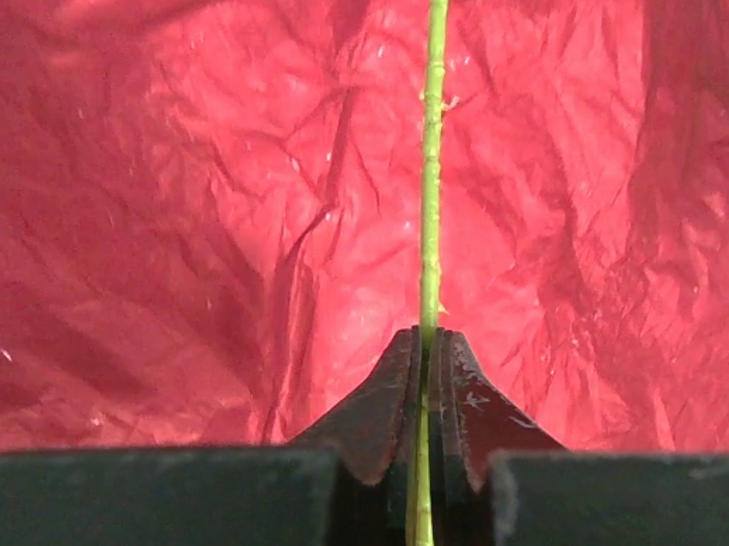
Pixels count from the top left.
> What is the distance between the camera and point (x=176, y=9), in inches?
6.8 inches
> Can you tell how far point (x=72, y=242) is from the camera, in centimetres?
16.9 centimetres
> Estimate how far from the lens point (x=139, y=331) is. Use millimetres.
178 millimetres
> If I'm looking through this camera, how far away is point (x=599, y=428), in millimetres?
248 millimetres
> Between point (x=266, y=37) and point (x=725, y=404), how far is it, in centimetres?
26.3 centimetres
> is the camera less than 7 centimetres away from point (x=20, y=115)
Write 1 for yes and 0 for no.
0
